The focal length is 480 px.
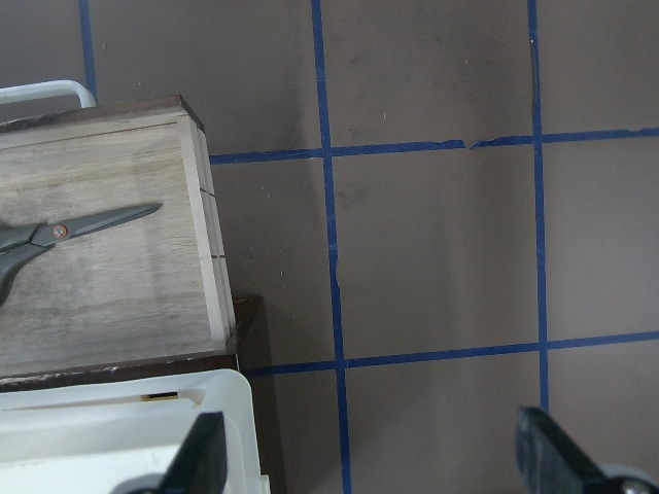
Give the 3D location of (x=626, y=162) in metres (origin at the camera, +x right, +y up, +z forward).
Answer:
(0.340, 0.099, 0.547)

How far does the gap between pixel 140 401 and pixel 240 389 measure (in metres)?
0.059

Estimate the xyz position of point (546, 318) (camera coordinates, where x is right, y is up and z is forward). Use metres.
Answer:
(0.251, -0.082, 0.557)

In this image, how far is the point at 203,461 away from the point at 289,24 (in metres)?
0.486

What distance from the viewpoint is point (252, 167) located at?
520mm

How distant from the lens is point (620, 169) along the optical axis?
54.7 centimetres

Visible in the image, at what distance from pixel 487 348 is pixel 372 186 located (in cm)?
23.1

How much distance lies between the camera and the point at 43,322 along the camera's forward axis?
0.395 metres

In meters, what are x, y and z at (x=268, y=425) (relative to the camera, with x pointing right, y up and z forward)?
(-0.071, -0.202, 0.545)

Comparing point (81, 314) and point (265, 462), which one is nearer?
point (81, 314)

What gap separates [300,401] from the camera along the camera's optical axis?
0.545 metres

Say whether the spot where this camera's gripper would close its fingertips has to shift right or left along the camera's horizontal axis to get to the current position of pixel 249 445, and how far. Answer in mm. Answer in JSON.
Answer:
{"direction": "left", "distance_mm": 61}

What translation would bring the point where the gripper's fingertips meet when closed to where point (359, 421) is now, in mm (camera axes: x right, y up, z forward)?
(21, -142, 392)

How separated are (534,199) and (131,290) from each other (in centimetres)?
43.4

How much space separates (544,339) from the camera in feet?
1.833

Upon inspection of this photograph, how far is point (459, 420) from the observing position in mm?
560

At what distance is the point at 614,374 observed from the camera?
1.865 ft

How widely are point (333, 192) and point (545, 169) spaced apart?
0.795 feet

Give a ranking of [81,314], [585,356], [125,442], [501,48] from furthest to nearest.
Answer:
[585,356], [501,48], [81,314], [125,442]

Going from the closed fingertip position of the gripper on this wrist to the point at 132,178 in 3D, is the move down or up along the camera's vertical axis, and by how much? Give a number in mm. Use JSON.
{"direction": "up", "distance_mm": 116}

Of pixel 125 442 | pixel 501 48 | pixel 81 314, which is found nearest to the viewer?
pixel 125 442

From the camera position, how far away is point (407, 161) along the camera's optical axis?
530 mm

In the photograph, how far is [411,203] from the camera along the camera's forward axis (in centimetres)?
53.5

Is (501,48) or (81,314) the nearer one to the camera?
(81,314)

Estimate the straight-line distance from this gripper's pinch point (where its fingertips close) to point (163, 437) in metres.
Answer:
0.129

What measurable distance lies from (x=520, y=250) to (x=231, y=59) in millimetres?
384

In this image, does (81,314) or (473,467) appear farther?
(473,467)
